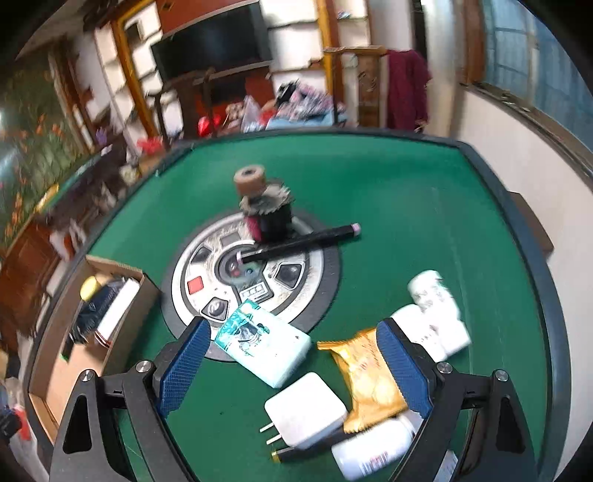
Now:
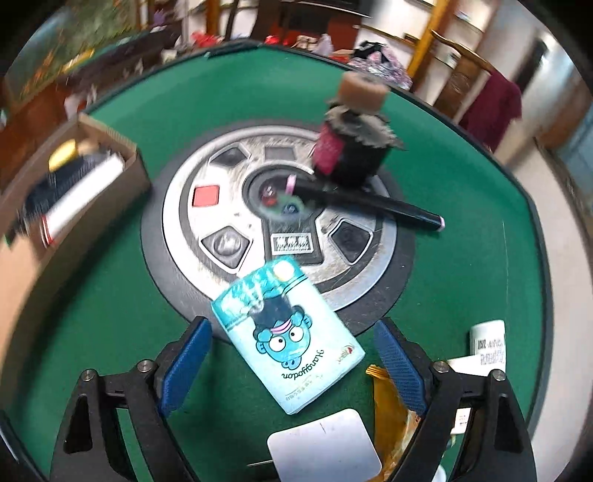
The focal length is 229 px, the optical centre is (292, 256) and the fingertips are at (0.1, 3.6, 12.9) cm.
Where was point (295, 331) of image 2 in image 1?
[261, 338]
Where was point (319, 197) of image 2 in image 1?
[261, 257]
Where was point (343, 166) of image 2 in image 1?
[264, 232]
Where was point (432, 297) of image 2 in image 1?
[365, 281]
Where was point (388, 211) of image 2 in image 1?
[310, 243]
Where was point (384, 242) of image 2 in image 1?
[313, 265]
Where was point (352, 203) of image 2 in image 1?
[283, 250]
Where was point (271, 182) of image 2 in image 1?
[231, 260]
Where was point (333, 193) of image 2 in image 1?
[266, 251]
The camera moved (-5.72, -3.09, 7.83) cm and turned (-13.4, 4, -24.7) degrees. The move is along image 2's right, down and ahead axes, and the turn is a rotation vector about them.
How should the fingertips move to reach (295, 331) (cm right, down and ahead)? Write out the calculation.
Same point in image 1: (261, 338)
Lens distortion: small
Without the rotation = (261, 338) rotated by (13.4, -4, 24.7) degrees = (227, 261)
Disparity in y = 261 - 331 = -70 px
Pixels from centre = 261 - 256 = 5 px
Depth = (focal length * move down - pixels from centre * move ahead) / disparity = (229 * (-3.09) - 5 * 7.83) / (-70) = (-707.61 - 39.15) / (-70) = -746.76 / (-70) = 10.7 cm
Right of the camera: about 0.1 cm
Down from the camera: about 3.7 cm
From the fingertips = (right, down, depth) - fingertips = (0.1, 3.7, 10.7) - (0.1, 3.6, 12.9) = (0.0, 0.1, -2.2) cm
Between the fingers? yes
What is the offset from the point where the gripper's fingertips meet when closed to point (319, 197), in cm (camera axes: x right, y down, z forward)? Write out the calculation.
Same point in image 1: (261, 257)
Lens distortion: small
Without the rotation = (261, 257) rotated by (13.4, -4, 24.7) degrees = (258, 186)
Disparity in x = 258 - 319 = -61 px
Pixels from centre = 258 - 292 = -34 px
Depth = (focal length * move right - pixels from centre * move ahead) / disparity = (229 * (-5.72) - (-34) * 7.83) / (-61) = (-1309.88 - (-266.22)) / (-61) = -1043.66 / (-61) = 17.1 cm
Right of the camera = (x - centre x) * depth / focal length = (319 - 292) * 17.1 / 229 = 2.0 cm
Down from the camera = (y - centre y) * depth / focal length = (197 - 256) * 17.1 / 229 = -4.4 cm
From the fingertips = (right, down, depth) - fingertips = (2.0, -4.4, 17.1) - (0.1, 3.6, 12.9) = (1.9, -8.0, 4.2) cm
Between the fingers? no
